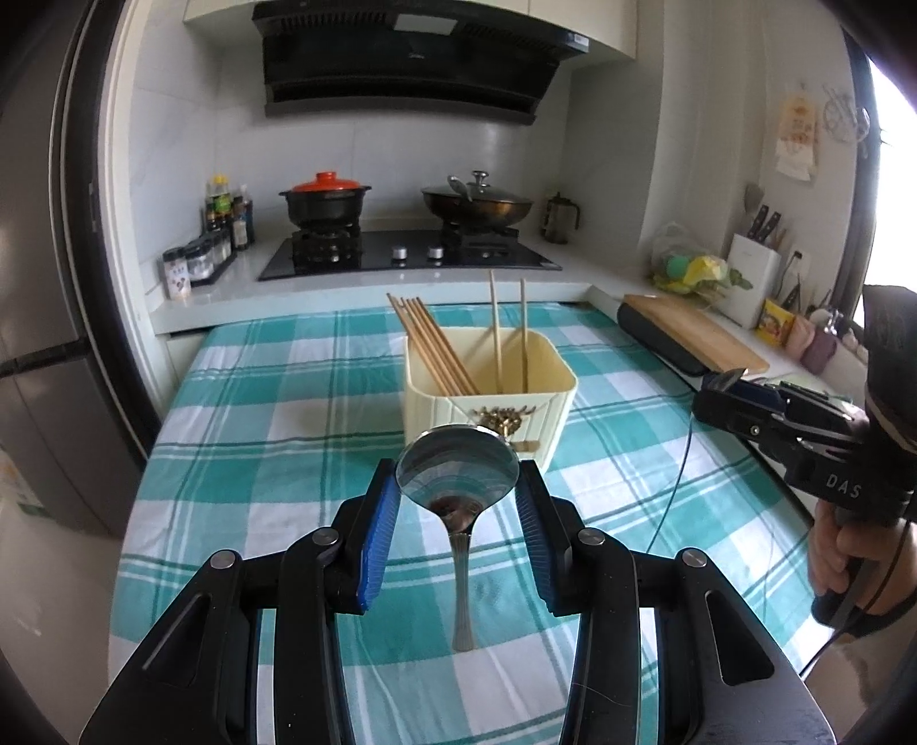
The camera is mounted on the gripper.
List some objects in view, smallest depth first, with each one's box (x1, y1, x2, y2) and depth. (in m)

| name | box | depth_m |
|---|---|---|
| cream plastic container | [402, 327, 578, 472] | 0.324 |
| wooden chopstick | [387, 294, 454, 396] | 0.374 |
| wooden chopstick | [414, 297, 480, 395] | 0.384 |
| wooden chopstick | [403, 300, 464, 396] | 0.385 |
| spice jar | [162, 247, 191, 300] | 0.549 |
| wooden cutting board | [624, 295, 769, 373] | 0.566 |
| spice jar | [185, 238, 215, 281] | 0.617 |
| black pot | [280, 172, 371, 229] | 0.753 |
| black gas stove | [258, 225, 561, 281] | 0.835 |
| metal kettle | [540, 192, 581, 245] | 1.160 |

